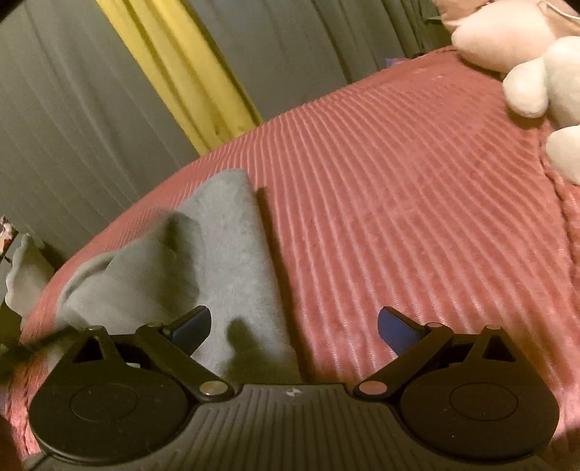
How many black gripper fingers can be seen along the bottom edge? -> Two
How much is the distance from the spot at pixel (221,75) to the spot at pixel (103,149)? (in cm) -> 69.6
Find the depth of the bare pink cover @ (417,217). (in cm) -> 21.5
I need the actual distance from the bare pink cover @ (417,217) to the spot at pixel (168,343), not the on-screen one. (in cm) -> 20.9
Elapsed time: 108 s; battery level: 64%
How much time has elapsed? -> 108 s
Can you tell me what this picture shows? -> A black gripper is held over a bed with a pinkish-red striped cover, where a grey piece of fabric lies near grey and yellow curtains, with soft plush-looking things at the upper right.
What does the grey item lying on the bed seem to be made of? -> It seems to be made of soft fabric.
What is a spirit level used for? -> It is used to check whether a surface is perfectly horizontal or vertical.
